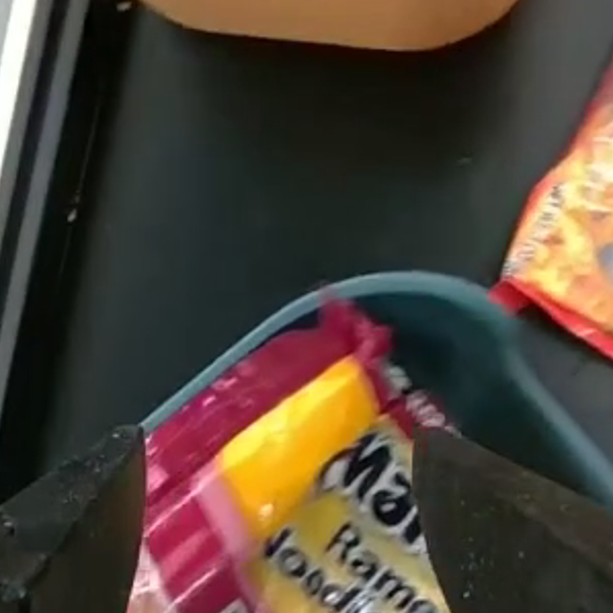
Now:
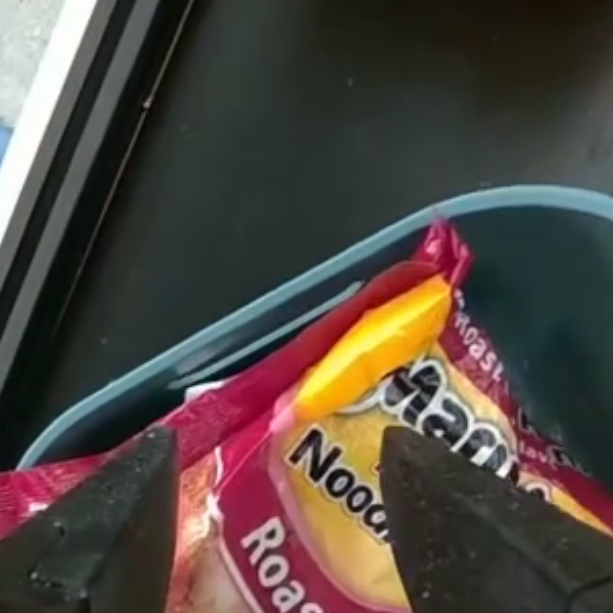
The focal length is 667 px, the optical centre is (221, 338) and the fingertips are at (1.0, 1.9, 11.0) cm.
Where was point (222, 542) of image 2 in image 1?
out of view
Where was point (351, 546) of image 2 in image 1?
out of view
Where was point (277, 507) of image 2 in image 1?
[239, 590]
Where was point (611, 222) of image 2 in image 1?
[464, 301]
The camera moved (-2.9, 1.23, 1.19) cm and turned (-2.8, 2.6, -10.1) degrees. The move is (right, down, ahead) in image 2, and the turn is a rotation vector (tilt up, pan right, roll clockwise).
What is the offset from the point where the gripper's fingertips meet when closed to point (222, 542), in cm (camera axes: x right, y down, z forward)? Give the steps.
In image 1: out of view, so can't triangulate
Depth by eye ≈ 12.8 cm
Right of the camera = (x − centre x) × depth ÷ focal length = (222 − 221) × 12.8 ÷ 667 = 0.0 cm
Down from the camera = (y − centre y) × depth ÷ focal length = (542 − 338) × 12.8 ÷ 667 = 3.9 cm
Offset = (right, down, depth) − fingertips = (0.0, 3.9, 12.8) − (1.0, 1.9, 11.0) = (-1.0, 2.0, 1.8) cm
Would closing now pinch that exact spot? no
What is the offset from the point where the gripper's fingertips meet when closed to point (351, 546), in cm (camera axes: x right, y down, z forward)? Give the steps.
In image 1: out of view, so can't triangulate
Depth by eye ≈ 13.5 cm
Right of the camera = (x − centre x) × depth ÷ focal length = (351 − 221) × 13.5 ÷ 667 = 2.6 cm
Down from the camera = (y − centre y) × depth ÷ focal length = (546 − 338) × 13.5 ÷ 667 = 4.2 cm
Offset = (right, down, depth) − fingertips = (2.6, 4.2, 13.5) − (1.0, 1.9, 11.0) = (1.6, 2.3, 2.5) cm
Would closing now pinch that exact spot? no
